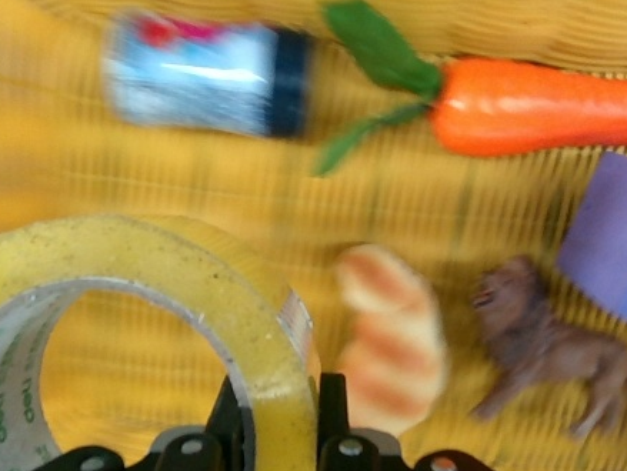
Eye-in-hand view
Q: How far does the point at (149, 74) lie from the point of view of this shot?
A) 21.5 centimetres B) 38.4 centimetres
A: A
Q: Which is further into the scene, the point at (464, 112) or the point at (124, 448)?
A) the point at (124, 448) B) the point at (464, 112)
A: A
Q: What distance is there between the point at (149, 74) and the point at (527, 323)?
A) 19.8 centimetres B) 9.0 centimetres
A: A
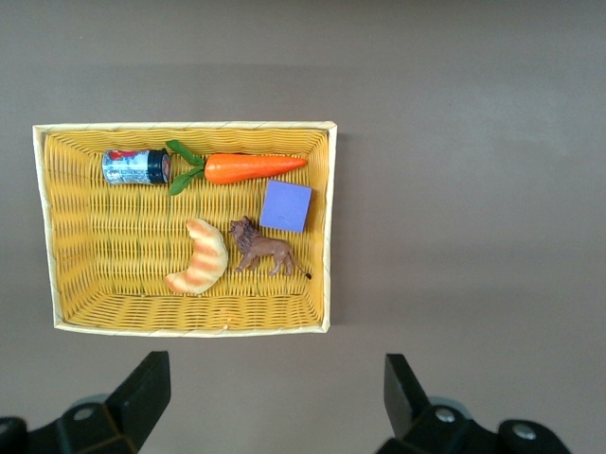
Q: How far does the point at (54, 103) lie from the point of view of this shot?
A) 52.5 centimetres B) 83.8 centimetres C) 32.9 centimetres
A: A
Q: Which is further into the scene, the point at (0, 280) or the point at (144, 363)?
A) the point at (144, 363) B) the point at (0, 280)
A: B
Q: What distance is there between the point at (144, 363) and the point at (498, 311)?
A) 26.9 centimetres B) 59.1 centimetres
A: B
